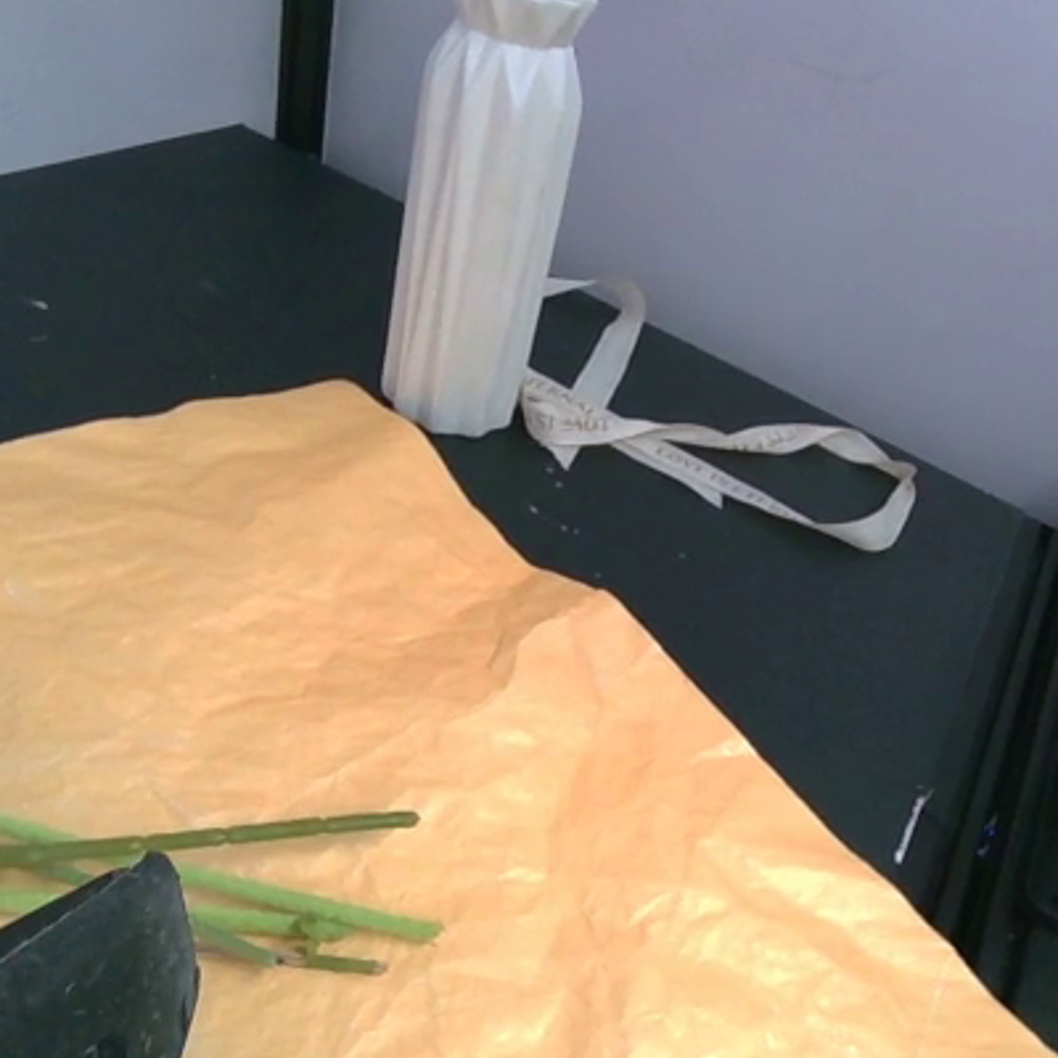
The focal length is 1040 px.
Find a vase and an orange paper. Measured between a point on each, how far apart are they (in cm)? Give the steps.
Vase: pixel (503, 91), depth: about 47.9 cm
Orange paper: pixel (210, 612), depth: about 45.1 cm
Offset in the image plane: about 27.1 cm
Depth offset = 47.9 - 45.1 = 2.8 cm
Total distance = sqrt(offset in the image plane^2 + depth offset^2) = sqrt(27.1^2 + 2.8^2) = 27.2 cm
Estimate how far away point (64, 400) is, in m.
0.54
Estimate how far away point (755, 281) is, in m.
0.79
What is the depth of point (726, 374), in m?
0.76
